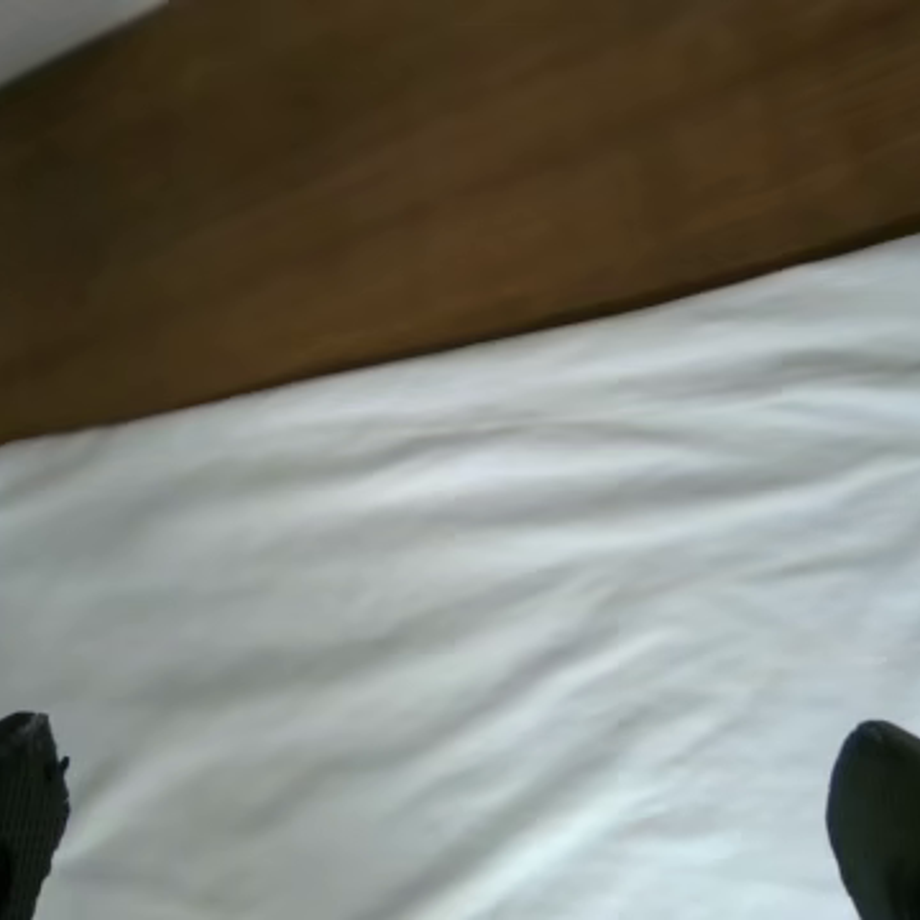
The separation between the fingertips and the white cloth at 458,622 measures 8.1 inches.
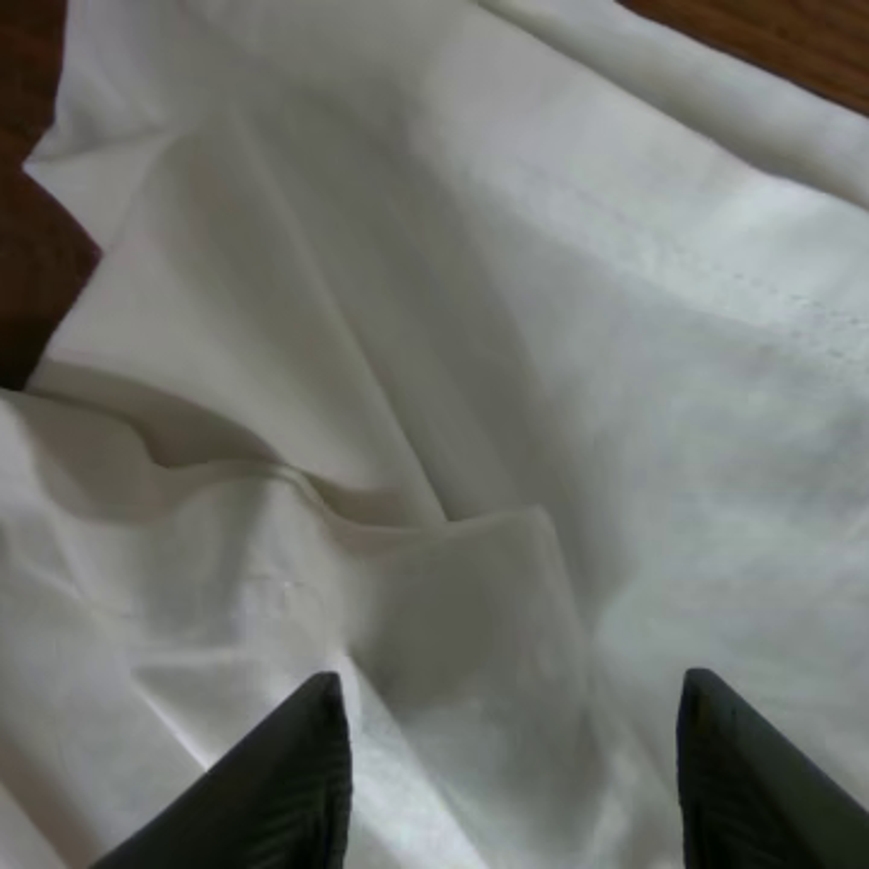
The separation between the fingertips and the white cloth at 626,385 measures 2.0 inches.
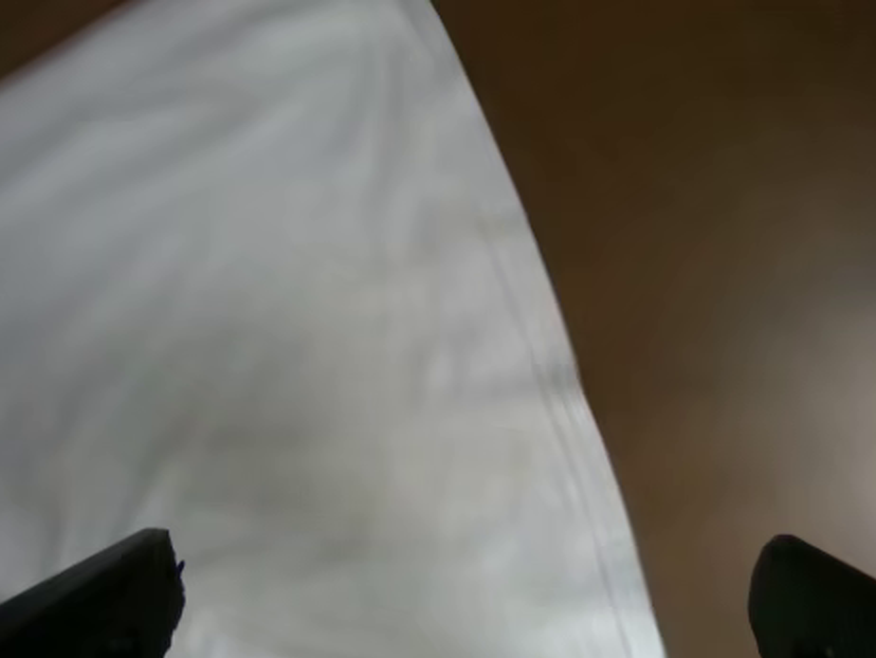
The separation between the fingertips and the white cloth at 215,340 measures 11.0 inches.
